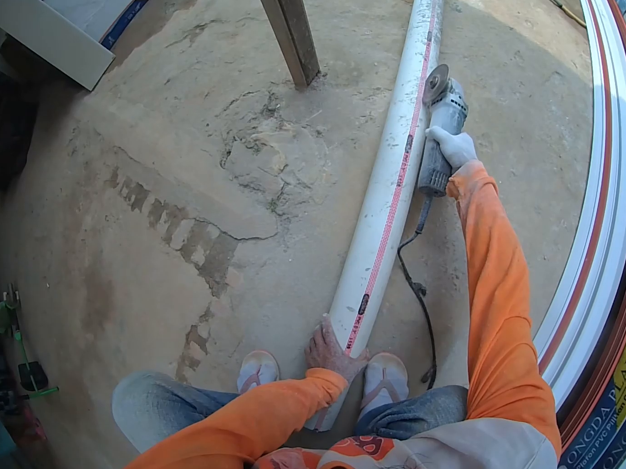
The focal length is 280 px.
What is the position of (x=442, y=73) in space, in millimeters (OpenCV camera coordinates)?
(246, -307, 428)

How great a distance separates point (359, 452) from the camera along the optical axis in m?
0.208

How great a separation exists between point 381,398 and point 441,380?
5.84 inches

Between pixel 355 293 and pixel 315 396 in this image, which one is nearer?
pixel 315 396

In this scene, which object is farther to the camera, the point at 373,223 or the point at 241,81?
the point at 241,81

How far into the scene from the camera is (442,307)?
52.8 cm

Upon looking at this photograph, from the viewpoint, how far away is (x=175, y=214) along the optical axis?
0.681 m

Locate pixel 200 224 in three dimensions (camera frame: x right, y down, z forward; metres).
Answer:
(-0.284, -0.024, 0.665)

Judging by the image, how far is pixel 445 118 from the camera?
43.0 centimetres

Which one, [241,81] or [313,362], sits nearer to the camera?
[313,362]

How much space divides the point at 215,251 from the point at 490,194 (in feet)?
1.942

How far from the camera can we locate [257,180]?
615 millimetres

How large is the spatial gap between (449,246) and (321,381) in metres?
0.377

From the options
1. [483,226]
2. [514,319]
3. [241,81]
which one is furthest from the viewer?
[241,81]

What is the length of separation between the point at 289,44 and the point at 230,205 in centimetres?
38.8

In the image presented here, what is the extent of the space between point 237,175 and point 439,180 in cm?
44.4

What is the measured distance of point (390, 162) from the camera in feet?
1.609

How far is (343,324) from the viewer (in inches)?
19.03

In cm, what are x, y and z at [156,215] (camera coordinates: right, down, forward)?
(-44.1, -5.2, 69.8)

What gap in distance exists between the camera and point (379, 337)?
552 millimetres

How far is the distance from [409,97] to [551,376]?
29.47 inches

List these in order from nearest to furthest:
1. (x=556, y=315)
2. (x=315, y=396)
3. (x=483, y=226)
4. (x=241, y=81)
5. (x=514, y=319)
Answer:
(x=514, y=319), (x=483, y=226), (x=315, y=396), (x=556, y=315), (x=241, y=81)

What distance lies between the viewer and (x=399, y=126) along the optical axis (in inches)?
19.33
